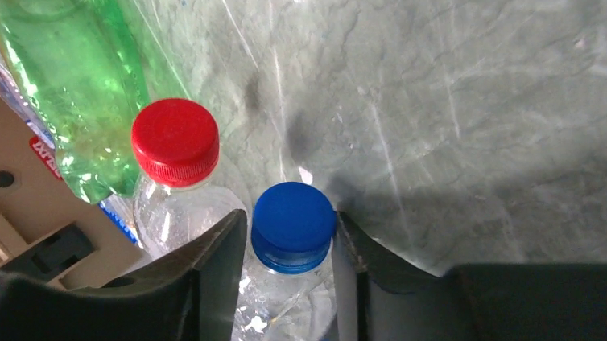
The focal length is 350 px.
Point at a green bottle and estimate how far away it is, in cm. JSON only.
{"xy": [65, 43], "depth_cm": 16.4}
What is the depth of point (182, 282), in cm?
7.2
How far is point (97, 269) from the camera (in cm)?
50.5
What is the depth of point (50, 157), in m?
0.518
